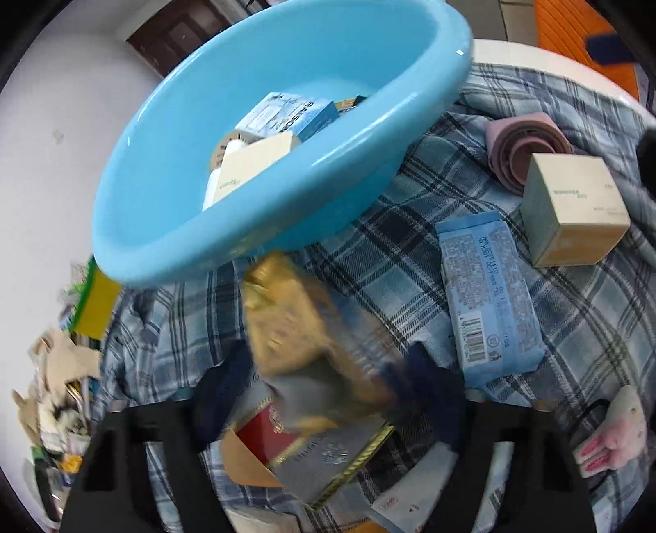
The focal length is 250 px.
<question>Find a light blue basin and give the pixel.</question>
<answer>(286, 212)</answer>
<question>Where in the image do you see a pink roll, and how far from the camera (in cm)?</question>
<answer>(525, 143), 9.6 cm</answer>
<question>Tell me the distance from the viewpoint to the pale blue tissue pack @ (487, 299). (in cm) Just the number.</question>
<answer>9.7</answer>
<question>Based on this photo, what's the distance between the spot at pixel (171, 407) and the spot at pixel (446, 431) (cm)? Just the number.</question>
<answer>8.7</answer>
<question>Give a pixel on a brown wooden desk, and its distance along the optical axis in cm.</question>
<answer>Can't see any brown wooden desk.</answer>
